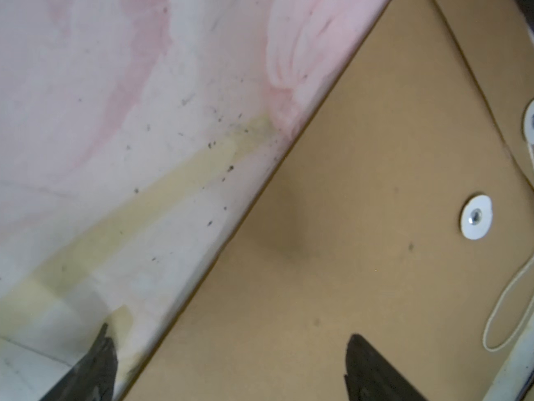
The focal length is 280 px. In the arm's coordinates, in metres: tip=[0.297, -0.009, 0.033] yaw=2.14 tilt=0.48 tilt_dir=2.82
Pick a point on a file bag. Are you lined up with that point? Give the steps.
File bag: at (333, 277)
Going straight down, the gripper lands at: (215, 323)
Gap right in the image ≈ 0.057 m
Gap up in the image ≈ 0.009 m
Image right, in the arm's axes = (cos(yaw), sin(yaw)) = (cos(2.14), sin(2.14)) = (-0.539, 0.842)
Image up, in the arm's axes = (-sin(yaw), cos(yaw)) = (-0.842, -0.539)
Move = gap right × image right + gap up × image up = 0.057 × (-0.539, 0.842) + 0.009 × (-0.842, -0.539) = (-0.038, 0.043) m
Target = tip + move = (0.297, -0.009) + (-0.038, 0.043) = (0.259, 0.034) m
Distance to move = √((-0.038)² + 0.043²) = 0.057 m
Lined up (within 0.02 m)? 0.057 ≥ 0.02, so no
